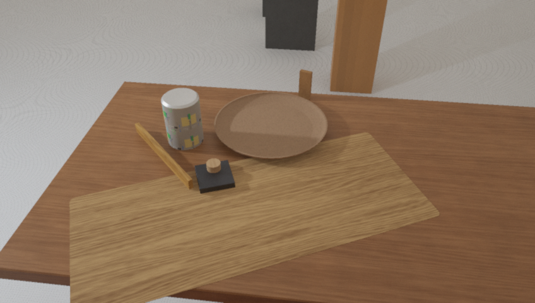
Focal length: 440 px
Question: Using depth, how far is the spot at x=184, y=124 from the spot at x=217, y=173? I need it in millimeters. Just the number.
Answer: 119

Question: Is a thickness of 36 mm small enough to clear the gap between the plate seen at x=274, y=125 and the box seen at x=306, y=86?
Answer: Nope

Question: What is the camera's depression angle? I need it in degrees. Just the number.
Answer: 39

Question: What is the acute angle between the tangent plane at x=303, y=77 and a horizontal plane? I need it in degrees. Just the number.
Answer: 90

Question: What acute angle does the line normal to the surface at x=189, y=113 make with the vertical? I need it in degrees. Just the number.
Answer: 90

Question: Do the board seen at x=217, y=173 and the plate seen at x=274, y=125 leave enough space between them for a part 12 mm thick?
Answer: Yep

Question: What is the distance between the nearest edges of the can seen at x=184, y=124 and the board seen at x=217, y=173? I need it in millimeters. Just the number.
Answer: 63

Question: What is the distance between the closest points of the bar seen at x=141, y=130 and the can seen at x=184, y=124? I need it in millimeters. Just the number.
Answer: 24

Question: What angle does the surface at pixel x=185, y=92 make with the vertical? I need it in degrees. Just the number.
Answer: 90

